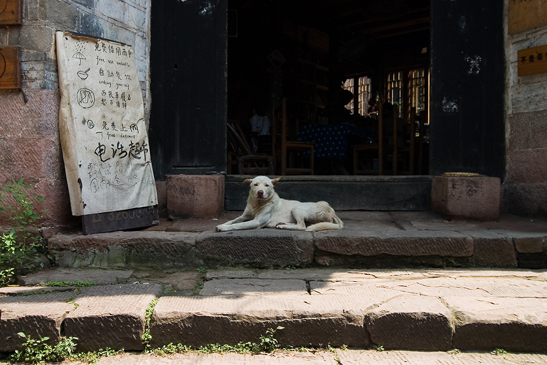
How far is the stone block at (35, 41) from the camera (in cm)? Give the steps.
Opposite edges: (19, 39), (54, 39)
Actual size ≈ 33.3 cm
Apparent size = 54 − 19 = 35 px
Focal length ≈ 400 px
Depth = focal length × actual size / apparent size = 400 × 33.3 / 35 = 380.6 cm
